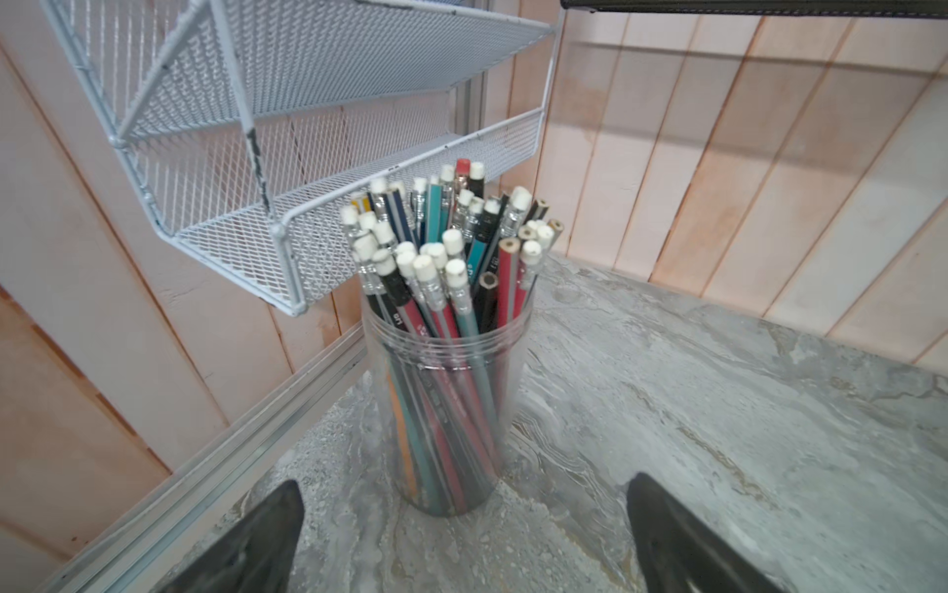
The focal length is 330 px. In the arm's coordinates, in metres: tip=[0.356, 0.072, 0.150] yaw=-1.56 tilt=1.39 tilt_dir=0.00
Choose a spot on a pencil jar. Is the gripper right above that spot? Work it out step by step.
Pencil jar: pixel (445, 411)
Going straight down, the gripper lands: below the image
Offset right in the image ~ -0.005 m
Offset up in the image ~ 0.059 m
Image right, in the arm's axes = (cos(yaw), sin(yaw)) = (cos(-1.56), sin(-1.56)) = (0.011, -1.000)
Image up, in the arm's axes = (-sin(yaw), cos(yaw)) = (1.000, 0.011)
Move = offset right * image right + offset up * image up = -0.005 * (0.011, -1.000) + 0.059 * (1.000, 0.011) = (0.059, 0.006) m
Target = tip + move = (0.356, 0.072) + (0.059, 0.006) = (0.415, 0.078) m
Distance to move = sqrt(0.059**2 + 0.006**2) = 0.059 m
Lined up (within 0.02 m)? 0.059 >= 0.02, so no
